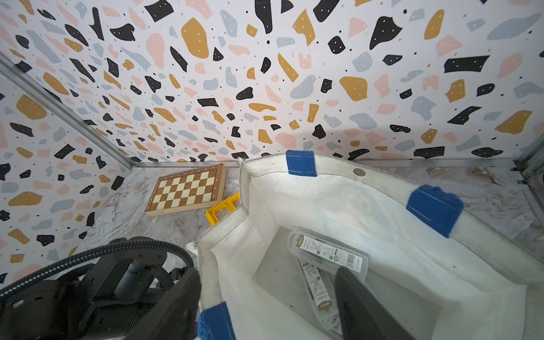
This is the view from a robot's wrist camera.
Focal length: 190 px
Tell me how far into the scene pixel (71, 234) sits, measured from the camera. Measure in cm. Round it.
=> 65 centimeters
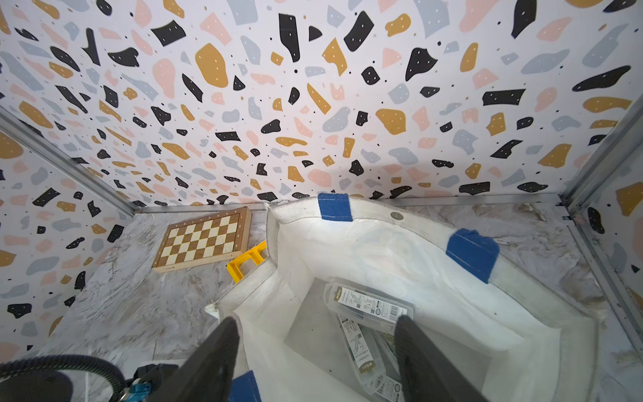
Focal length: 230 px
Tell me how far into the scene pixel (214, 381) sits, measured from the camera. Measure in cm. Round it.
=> 8 centimeters
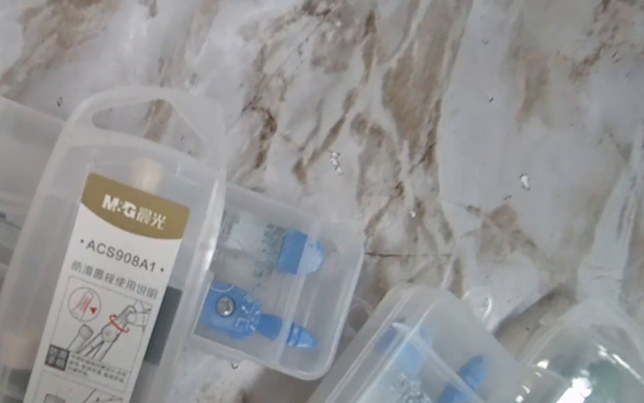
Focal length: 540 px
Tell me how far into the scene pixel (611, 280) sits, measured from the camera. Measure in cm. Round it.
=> 20 centimeters
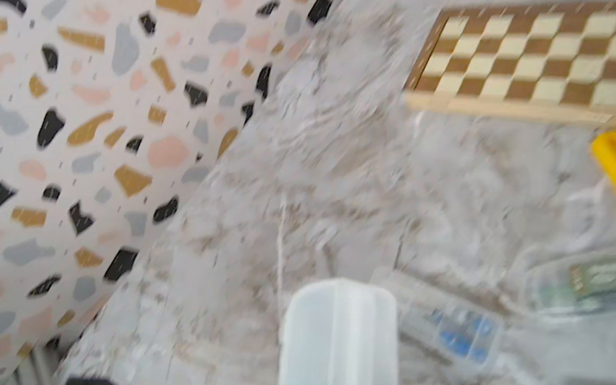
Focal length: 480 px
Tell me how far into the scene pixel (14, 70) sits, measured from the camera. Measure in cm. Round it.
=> 59 centimeters
